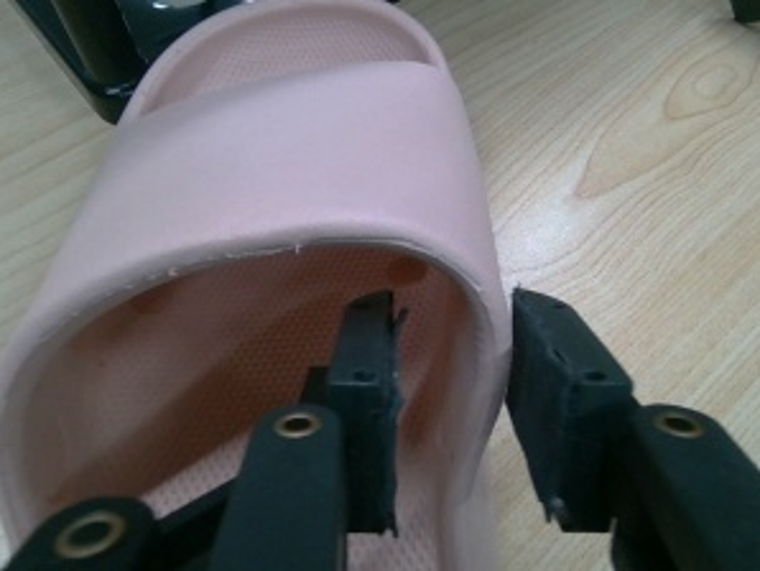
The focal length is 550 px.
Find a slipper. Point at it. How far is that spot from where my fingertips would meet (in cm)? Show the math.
Where the fingertips would meet: at (445, 337), depth ≈ 11.2 cm
Slipper: at (289, 195), depth ≈ 8.5 cm
Ahead = object depth − fingertip depth = 8.5 − 11.2 = -2.7 cm
Right of the fingertips ≈ -2.7 cm
Down from the fingertips ≈ -2.4 cm
Straight-line distance = √(ahead² + right² + down²) = √((-2.7)² + (-2.7)² + (-2.4)²) = 4.5 cm
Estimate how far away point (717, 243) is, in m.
0.177
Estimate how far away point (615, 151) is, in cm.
19.3
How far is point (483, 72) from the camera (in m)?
0.207
